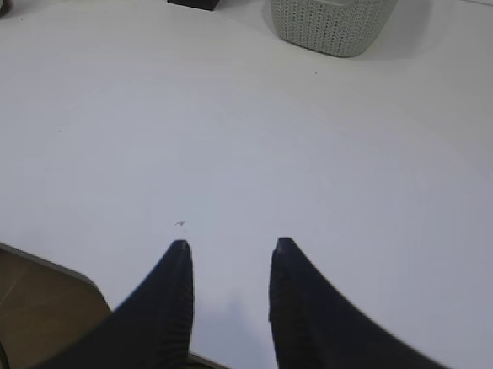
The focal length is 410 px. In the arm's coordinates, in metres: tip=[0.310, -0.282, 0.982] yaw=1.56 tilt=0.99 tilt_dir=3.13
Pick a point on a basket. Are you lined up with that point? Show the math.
Basket: at (334, 16)
Spot straight below the gripper: (222, 356)
Gap right in the image ≈ 0.128 m
Gap up in the image ≈ 0.350 m
Image right, in the arm's axes = (cos(yaw), sin(yaw)) = (cos(1.56), sin(1.56)) = (0.011, 1.000)
Image up, in the arm's axes = (-sin(yaw), cos(yaw)) = (-1.000, 0.011)
Move = gap right * image right + gap up * image up = 0.128 * (0.011, 1.000) + 0.350 * (-1.000, 0.011) = (-0.349, 0.132) m
New position = tip + move = (0.310, -0.282) + (-0.349, 0.132) = (-0.039, -0.150) m
Distance to move = sqrt((-0.349)^2 + 0.132^2) = 0.373 m
Lined up (within 0.02 m)? 0.373 >= 0.02, so no
